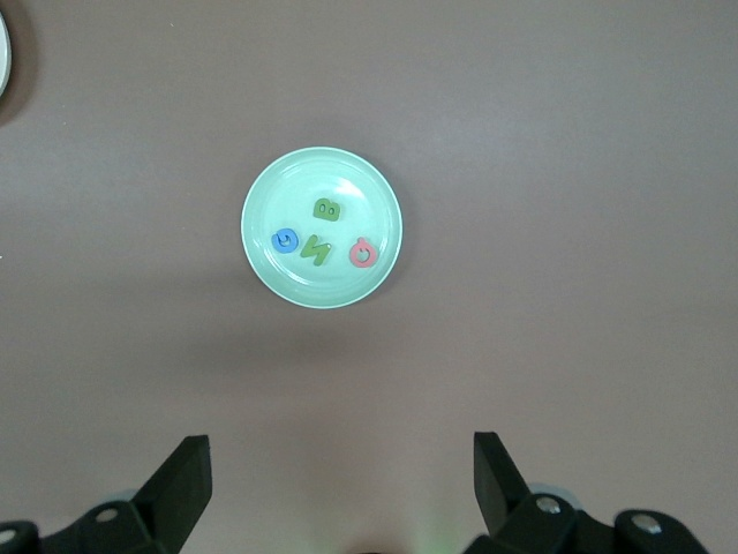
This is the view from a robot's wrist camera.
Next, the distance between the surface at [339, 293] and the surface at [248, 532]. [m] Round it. I get 0.39 m.
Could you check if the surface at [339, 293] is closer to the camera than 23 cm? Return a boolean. false
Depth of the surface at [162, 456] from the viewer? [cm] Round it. That's 64 cm.
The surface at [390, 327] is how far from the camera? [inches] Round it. Roughly 23 in.
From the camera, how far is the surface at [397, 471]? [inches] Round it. 25 in or so.
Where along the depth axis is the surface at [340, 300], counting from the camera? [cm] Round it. 57 cm, roughly.
